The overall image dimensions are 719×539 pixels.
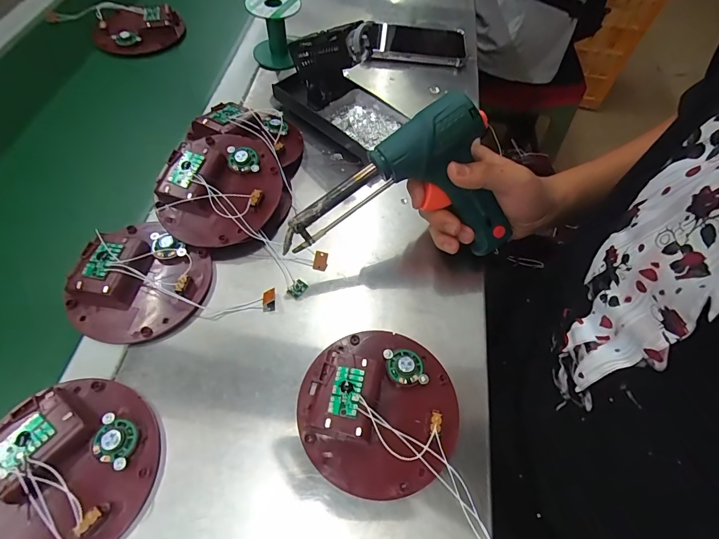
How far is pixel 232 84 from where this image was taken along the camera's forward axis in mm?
519

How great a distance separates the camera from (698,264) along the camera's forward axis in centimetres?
19.1

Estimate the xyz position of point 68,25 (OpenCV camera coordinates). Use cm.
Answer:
(-42.7, -35.8, 56.5)

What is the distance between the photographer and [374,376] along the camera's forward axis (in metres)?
0.295

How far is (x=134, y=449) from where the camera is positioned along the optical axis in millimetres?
273

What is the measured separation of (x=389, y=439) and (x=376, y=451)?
2.0cm

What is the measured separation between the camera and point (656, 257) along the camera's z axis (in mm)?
215

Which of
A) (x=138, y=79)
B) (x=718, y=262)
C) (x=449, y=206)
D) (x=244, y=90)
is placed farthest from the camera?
(x=138, y=79)

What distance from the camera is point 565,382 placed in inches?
11.44

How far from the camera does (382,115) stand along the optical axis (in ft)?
1.516

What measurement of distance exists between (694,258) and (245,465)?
0.303 m

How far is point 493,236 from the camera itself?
0.355m

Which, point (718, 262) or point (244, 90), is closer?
point (718, 262)

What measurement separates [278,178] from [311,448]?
24.6cm

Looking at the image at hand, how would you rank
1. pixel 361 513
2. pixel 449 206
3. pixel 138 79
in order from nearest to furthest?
pixel 361 513, pixel 449 206, pixel 138 79

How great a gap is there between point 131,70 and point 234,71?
0.173 meters

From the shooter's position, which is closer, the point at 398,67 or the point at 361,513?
the point at 361,513

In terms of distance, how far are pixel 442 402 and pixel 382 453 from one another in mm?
60

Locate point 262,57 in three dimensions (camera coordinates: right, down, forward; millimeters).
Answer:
(-134, -292, 530)

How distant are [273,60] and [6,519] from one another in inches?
21.32

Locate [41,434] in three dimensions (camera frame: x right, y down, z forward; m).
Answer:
(-0.215, 0.112, 0.261)

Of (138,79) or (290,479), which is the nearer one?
(290,479)

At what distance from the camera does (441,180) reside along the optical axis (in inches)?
12.68
